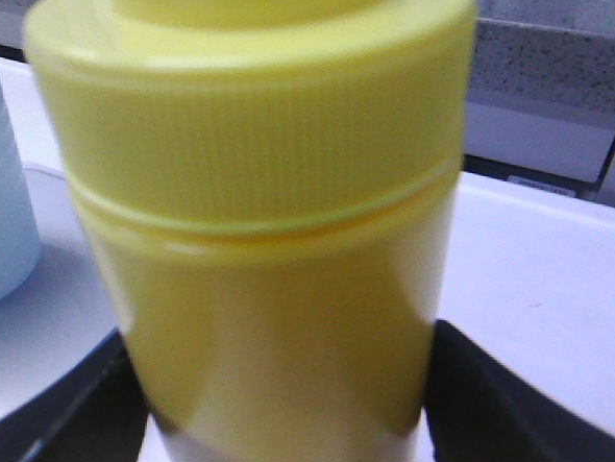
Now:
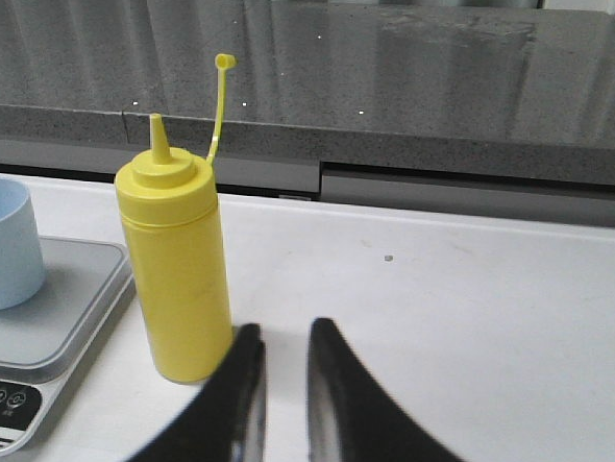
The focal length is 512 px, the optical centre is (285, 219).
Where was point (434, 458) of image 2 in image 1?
on the gripper
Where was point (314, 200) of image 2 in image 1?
[581, 197]
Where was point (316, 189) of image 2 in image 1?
[593, 176]
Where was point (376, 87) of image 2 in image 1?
out of view
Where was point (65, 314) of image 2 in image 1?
[33, 362]
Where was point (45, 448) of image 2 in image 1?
out of view
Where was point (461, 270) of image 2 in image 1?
out of view
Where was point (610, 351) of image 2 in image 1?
out of view
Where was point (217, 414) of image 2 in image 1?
on the gripper
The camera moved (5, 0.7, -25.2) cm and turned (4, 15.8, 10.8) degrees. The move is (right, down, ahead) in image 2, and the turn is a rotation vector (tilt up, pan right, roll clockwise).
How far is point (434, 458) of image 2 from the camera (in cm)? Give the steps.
Match in image 1: it moves with the camera, so can't triangulate
Depth by eye ≈ 6.5 cm
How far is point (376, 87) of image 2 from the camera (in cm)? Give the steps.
Match in image 1: out of view, so can't triangulate
Depth by eye ≈ 63.5 cm
